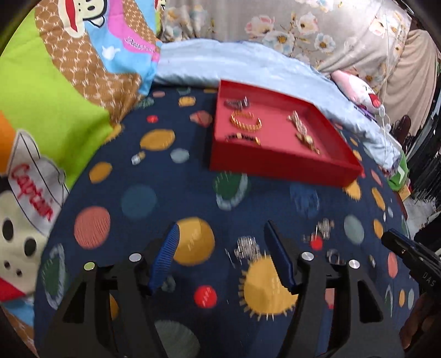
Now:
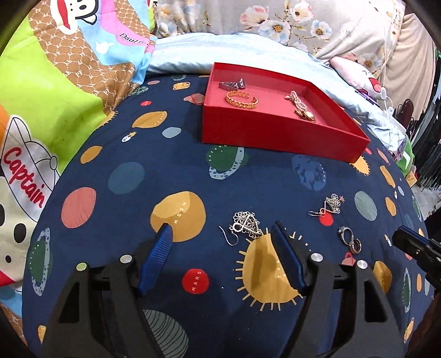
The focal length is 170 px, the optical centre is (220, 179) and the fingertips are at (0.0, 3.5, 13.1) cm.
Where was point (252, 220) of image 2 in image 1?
[253, 243]
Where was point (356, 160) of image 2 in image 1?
[349, 184]
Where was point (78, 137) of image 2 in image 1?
[85, 150]
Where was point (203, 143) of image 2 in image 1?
[210, 171]
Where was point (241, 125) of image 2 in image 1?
[246, 156]
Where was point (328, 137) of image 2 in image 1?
[324, 167]
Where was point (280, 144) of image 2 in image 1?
[280, 173]
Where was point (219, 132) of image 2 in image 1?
[226, 162]
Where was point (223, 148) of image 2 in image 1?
[229, 177]
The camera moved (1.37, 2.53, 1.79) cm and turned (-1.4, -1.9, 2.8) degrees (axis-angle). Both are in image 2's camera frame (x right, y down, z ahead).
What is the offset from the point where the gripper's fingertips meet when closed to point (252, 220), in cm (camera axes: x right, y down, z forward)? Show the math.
In image 1: (253, 243)
Lens distortion: too large to triangulate
Estimated depth ≈ 14.0 cm
Right of the camera = (x - centre x) · depth / focal length = (252 - 220) · 14.0 / 170 = 2.6 cm
Down from the camera = (y - centre y) · depth / focal length = (220 - 179) · 14.0 / 170 = 3.4 cm
Offset = (right, down, depth) - fingertips = (2.6, 3.4, 14.0) - (0.0, 3.5, 13.1) = (2.6, -0.1, 0.9) cm
Between the fingers? maybe
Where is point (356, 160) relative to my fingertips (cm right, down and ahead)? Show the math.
In image 1: (349, 184)
Lens distortion: too large to triangulate
Estimated depth ≈ 20.6 cm
Right of the camera ≈ 21.8 cm
Down from the camera ≈ -3.0 cm
Offset = (right, down, depth) - fingertips = (21.8, -3.0, 20.6) - (0.0, 3.5, 13.1) = (21.8, -6.5, 7.5) cm
Between the fingers? no
